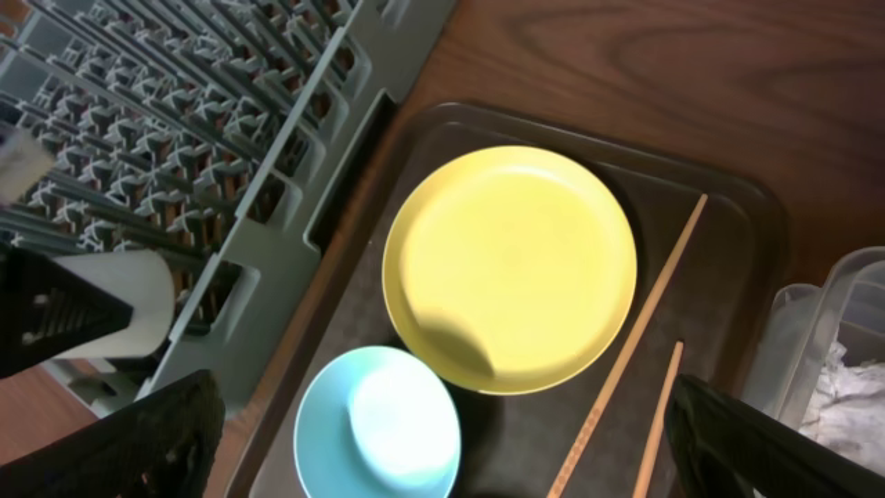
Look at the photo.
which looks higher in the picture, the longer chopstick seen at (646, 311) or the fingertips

The longer chopstick seen at (646, 311)

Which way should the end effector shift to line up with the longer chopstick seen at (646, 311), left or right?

Right

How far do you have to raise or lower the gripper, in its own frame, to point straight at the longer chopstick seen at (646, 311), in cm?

9.8 centimetres down

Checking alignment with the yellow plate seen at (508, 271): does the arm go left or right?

Right

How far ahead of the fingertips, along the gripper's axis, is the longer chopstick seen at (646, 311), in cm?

19.1 centimetres

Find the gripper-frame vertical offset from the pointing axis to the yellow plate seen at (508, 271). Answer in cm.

8.8 centimetres down

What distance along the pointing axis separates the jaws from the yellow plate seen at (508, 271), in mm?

232 millimetres

